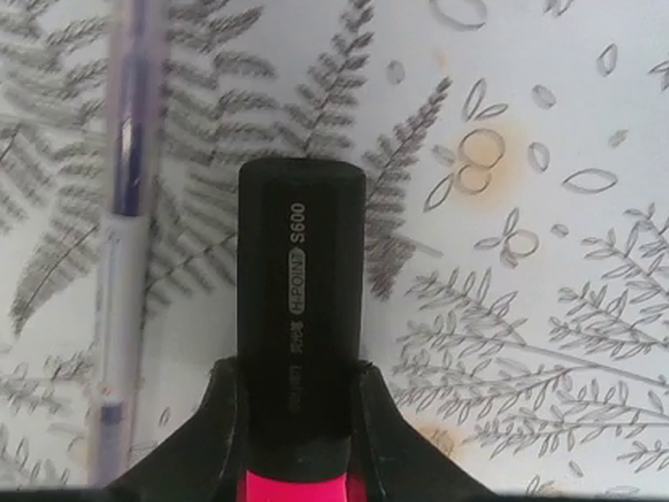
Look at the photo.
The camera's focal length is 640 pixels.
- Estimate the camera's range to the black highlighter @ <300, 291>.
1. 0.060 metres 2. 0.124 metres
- 2
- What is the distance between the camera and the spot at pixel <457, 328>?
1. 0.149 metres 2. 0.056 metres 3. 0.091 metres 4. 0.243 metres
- 1
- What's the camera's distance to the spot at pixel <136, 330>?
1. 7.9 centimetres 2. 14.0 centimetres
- 2
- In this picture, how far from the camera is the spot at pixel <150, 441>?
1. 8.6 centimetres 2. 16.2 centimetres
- 2
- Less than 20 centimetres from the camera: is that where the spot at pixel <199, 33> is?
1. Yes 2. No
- 1
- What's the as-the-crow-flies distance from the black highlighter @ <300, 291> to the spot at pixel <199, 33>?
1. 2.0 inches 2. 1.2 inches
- 1
